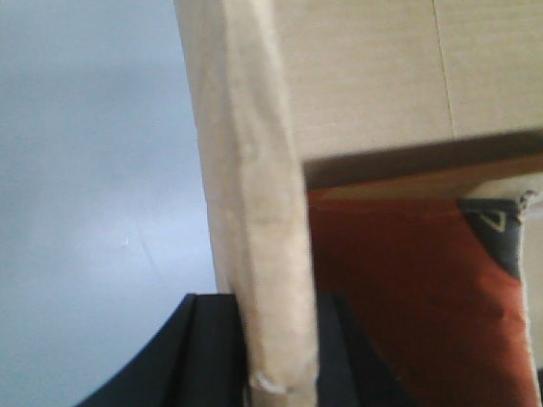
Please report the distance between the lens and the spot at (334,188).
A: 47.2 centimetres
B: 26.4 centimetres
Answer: B
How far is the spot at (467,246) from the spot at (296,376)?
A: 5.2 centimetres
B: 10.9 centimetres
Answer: B
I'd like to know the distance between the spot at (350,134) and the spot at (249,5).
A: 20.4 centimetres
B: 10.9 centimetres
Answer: A
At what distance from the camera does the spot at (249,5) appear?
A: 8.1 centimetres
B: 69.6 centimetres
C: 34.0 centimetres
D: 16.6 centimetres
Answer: A
